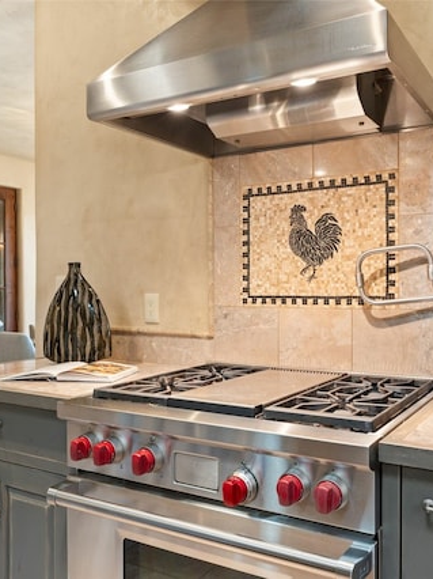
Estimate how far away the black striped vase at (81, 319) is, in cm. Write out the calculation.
Endpoints: (76, 262), (76, 361)
Actual span ≈ 36.0 cm
Span in the image = 361 - 262 = 99 px
Focal length ≈ 540 px
Distance from the camera = focal length × actual span / span in the image = 540 × 36.0 / 99 = 196.4 cm
